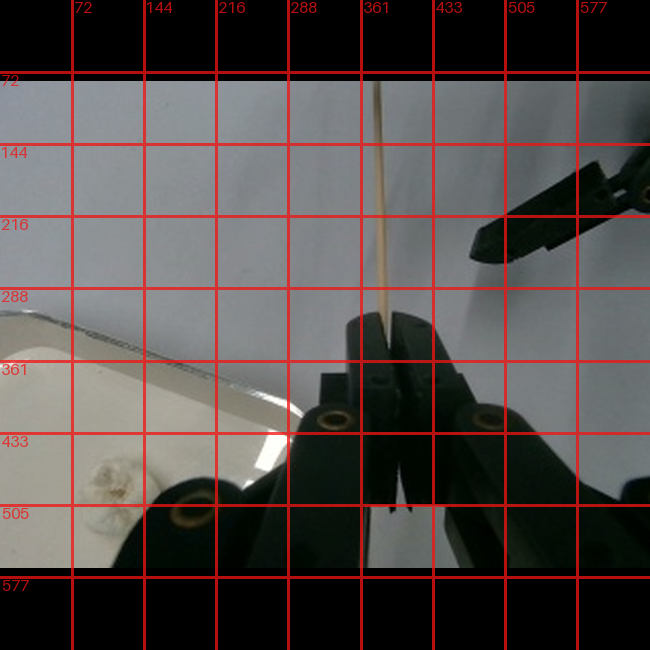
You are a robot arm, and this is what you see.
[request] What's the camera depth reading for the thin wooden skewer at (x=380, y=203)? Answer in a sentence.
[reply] Looking through the camera, the thin wooden skewer at (x=380, y=203) is about 0.180 meters away.
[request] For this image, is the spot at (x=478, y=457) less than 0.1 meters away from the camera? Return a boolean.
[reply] True
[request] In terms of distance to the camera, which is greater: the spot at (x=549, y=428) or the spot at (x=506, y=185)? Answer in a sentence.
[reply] When the spot at (x=549, y=428) and the spot at (x=506, y=185) are compared by camera distance, the farther is the spot at (x=506, y=185).
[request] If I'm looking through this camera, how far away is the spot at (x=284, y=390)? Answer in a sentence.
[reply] From the viewpoint of this photo, the spot at (x=284, y=390) is 0.160 meters away.
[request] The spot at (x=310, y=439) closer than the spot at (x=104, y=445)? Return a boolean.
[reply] True
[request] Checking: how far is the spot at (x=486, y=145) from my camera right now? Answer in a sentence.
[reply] In this image, the depth of the spot at (x=486, y=145) is roughly 0.190 meters.
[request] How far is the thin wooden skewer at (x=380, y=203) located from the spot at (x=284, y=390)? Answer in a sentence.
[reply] As the crow flies, the thin wooden skewer at (x=380, y=203) to the spot at (x=284, y=390) is 0.085 meters.
